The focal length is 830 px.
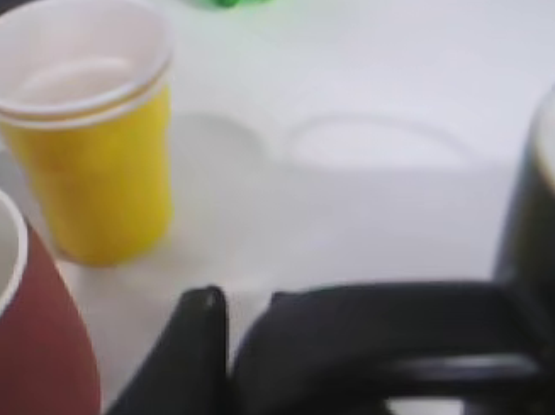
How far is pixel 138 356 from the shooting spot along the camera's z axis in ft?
0.944

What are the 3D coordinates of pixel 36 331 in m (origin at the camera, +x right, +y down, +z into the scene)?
(-0.061, 0.031, 0.211)

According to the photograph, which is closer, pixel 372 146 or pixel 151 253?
pixel 151 253

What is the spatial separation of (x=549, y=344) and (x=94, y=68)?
0.258 m

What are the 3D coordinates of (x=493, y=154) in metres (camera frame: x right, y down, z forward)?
(0.089, -0.022, 0.353)

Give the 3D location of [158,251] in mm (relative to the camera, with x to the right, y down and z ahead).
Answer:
(-46, 17, 323)

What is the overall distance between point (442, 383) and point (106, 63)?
0.254 meters

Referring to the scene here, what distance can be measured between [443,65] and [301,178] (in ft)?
0.342

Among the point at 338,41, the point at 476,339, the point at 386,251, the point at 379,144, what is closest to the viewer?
the point at 476,339

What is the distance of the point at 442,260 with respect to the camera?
31.2 centimetres

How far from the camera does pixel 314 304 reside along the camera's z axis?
3.49 inches

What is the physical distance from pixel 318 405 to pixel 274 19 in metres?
0.382

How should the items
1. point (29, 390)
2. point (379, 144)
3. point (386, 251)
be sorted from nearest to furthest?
point (29, 390) → point (386, 251) → point (379, 144)

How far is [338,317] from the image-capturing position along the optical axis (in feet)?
0.278

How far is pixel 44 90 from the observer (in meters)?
0.302

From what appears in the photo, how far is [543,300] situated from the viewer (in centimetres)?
8.3

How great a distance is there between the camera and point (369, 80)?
15.64 inches

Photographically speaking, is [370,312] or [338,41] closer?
[370,312]

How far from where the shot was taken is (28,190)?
1.164ft

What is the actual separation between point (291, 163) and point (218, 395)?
26.9 centimetres

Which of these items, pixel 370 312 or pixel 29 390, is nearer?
pixel 370 312

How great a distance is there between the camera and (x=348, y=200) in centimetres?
33.7
